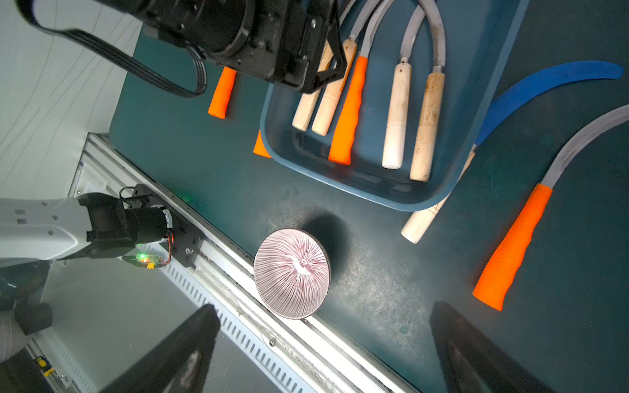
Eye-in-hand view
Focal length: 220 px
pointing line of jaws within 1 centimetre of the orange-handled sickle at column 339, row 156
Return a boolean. False
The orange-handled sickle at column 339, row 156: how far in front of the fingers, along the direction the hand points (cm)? 24.0 centimetres.
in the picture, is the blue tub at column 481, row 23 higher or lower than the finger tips Higher.
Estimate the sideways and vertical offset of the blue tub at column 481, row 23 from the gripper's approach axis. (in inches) 8.1 inches right and 5.6 inches up.
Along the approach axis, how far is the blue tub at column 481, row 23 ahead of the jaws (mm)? 277 millimetres.
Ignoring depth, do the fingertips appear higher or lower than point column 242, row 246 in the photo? Lower.
